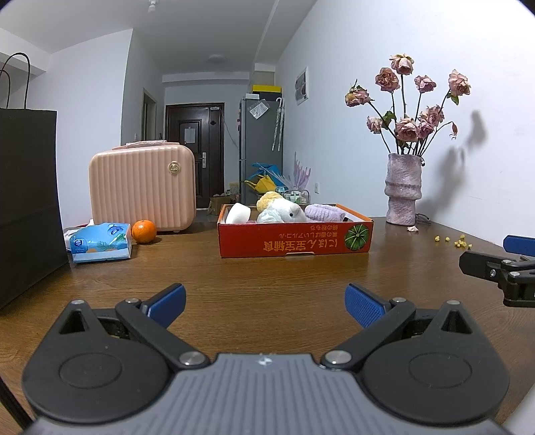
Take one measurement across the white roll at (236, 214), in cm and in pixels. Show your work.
Real span ≈ 4.8 cm
Endpoints: (228, 212), (249, 218)
Span in the image = √((249 − 228)² + (218 − 212)²) = 22 px
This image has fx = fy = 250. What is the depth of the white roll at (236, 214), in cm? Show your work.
Distance from the camera = focal length × real span / span in the image = 250 × 4.8 / 22 = 54.5 cm
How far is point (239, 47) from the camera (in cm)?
307.8
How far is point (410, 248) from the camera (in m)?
0.545
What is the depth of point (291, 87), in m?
2.697
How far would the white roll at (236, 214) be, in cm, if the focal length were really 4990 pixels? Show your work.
Distance from the camera = focal length × real span / span in the image = 4990 × 4.8 / 22 = 1088.7 cm
